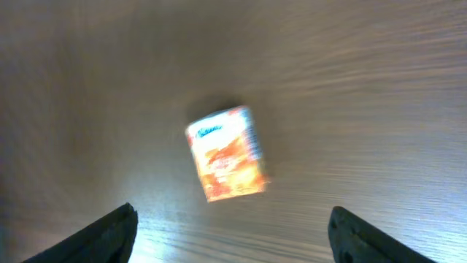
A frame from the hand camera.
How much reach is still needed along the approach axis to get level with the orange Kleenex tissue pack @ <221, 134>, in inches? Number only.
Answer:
5.0
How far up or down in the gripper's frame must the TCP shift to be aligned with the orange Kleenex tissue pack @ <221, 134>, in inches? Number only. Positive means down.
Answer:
0.9
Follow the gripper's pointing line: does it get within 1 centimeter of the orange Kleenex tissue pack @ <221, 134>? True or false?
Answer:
false
